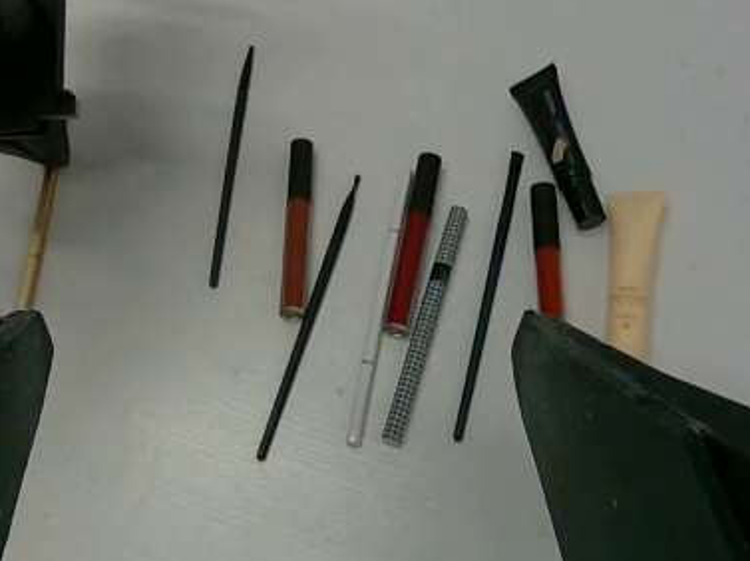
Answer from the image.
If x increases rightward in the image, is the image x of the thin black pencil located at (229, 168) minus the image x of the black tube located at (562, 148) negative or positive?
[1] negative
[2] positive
1
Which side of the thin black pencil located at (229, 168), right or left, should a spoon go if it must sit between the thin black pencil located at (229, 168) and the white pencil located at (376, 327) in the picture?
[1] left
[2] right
2
